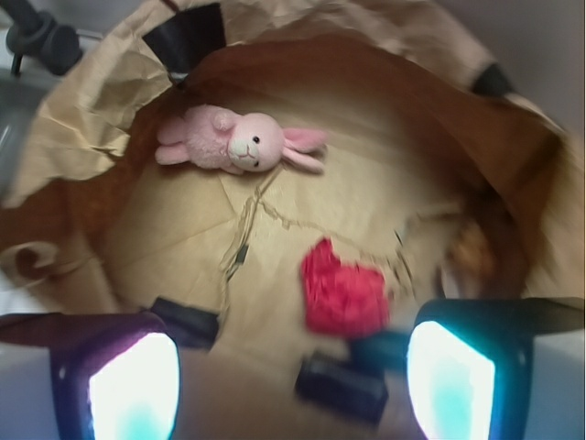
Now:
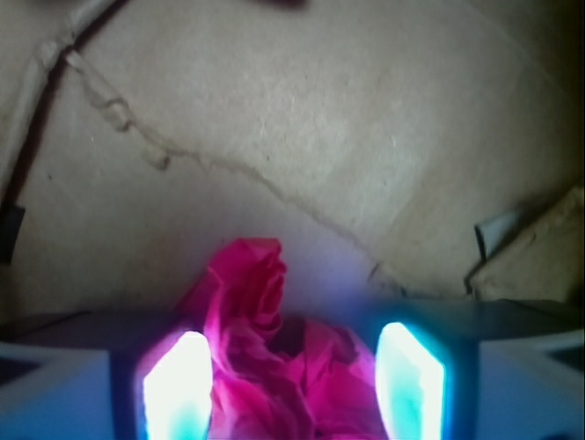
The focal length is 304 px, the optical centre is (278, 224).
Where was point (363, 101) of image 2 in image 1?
[346, 198]
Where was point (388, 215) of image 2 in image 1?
[362, 232]
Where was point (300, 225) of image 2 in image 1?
[333, 239]
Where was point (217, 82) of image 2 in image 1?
[300, 200]
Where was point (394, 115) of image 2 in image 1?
[356, 200]
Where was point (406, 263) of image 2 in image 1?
[372, 248]
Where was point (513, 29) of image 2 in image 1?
[393, 163]
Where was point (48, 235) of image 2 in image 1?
[255, 252]
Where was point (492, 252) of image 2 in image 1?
[404, 240]
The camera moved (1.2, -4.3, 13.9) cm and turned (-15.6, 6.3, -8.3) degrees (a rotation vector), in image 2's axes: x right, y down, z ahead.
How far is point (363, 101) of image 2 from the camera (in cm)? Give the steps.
Same point in image 1: (346, 198)
Lens distortion: small
With the camera's turn undone = (346, 198) rotated by (15.6, -6.3, 8.3) degrees = (324, 120)
Shift in x = 324 − 363 = -39 px
Pixels from centre = 324 − 278 = 46 px
Depth = (focal length × move right − pixels from centre × move ahead) ÷ shift = (304 × 1.2 − 46 × 13.9) ÷ (-39) = (364.8 − 639.4) ÷ (-39) = -274.6 ÷ (-39) = 7.0 cm
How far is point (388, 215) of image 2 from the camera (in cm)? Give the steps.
Same point in image 1: (362, 232)
Lens distortion: small
With the camera's turn undone = (362, 232) rotated by (15.6, -6.3, 8.3) degrees = (333, 159)
Shift in y = 159 − 215 = -56 px
Pixels from centre = 159 − 224 = -65 px
Depth = (focal length × move down − pixels from centre × move ahead) ÷ shift = (304 × (-4.3) − (-65) × 13.9) ÷ (-56) = (-1307.2 − (-903.5)) ÷ (-56) = -403.7 ÷ (-56) = 7.2 cm
